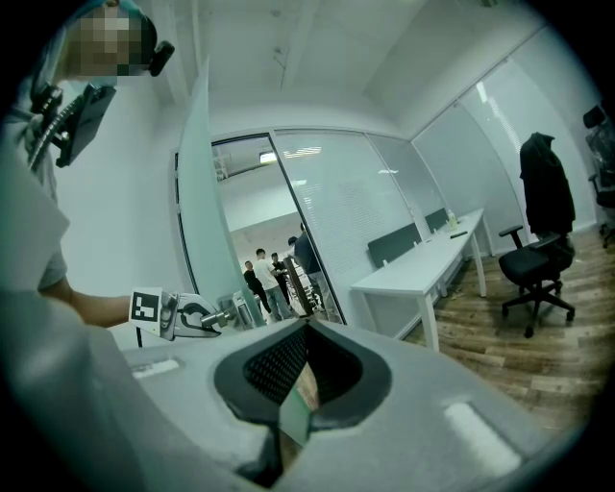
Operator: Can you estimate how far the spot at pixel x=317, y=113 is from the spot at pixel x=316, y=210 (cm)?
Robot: 129.4
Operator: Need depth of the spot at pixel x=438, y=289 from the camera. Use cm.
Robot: 137.4
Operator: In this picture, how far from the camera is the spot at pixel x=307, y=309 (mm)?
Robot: 2602
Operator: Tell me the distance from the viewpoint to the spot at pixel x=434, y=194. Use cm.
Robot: 173.8
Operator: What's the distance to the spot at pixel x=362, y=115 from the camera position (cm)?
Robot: 162.1
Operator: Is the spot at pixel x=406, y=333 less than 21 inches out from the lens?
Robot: No
